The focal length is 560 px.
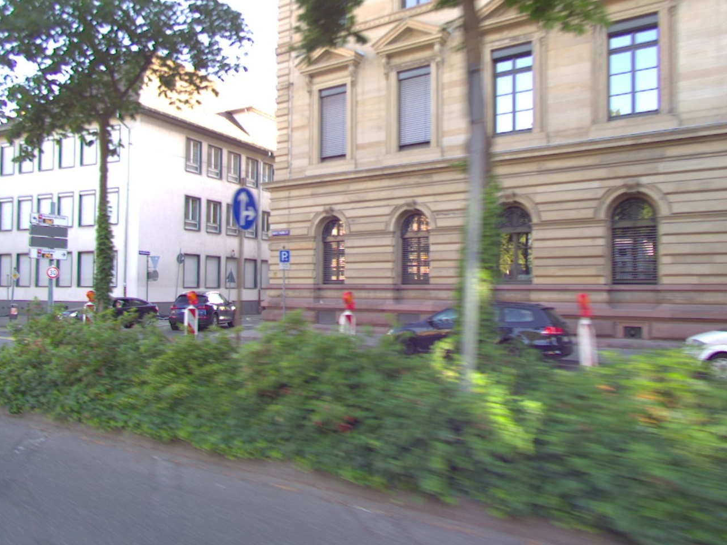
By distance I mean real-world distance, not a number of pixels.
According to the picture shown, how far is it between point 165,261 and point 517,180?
22279mm

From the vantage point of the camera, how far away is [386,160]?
19758 millimetres

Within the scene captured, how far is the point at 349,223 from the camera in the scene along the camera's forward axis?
67.2 ft

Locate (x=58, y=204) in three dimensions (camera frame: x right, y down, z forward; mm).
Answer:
(-18214, -3954, 33445)

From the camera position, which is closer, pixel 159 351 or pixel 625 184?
pixel 159 351

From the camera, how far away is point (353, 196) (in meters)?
20.5

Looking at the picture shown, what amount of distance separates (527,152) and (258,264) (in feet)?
85.9

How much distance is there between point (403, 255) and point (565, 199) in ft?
19.2

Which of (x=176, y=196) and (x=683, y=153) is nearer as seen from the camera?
(x=683, y=153)

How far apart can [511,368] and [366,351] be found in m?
5.47

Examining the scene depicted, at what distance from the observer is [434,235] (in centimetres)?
1873

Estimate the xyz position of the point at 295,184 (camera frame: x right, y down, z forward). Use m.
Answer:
(-2.63, -3.29, 21.62)

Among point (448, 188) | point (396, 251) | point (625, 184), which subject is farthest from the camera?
point (396, 251)

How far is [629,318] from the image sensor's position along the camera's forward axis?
15399mm

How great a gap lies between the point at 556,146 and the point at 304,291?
10.3 metres

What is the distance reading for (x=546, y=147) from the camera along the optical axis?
1658cm

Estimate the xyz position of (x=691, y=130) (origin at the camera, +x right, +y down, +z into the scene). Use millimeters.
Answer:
(8480, -3581, 14624)

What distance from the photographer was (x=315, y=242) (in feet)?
70.5

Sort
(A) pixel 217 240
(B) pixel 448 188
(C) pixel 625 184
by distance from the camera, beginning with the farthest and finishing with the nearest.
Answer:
(A) pixel 217 240
(B) pixel 448 188
(C) pixel 625 184

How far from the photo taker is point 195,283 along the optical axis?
3471 centimetres

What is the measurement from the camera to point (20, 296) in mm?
34470

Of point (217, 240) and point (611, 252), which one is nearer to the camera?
point (611, 252)

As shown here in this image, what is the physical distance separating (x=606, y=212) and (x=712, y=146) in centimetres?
296
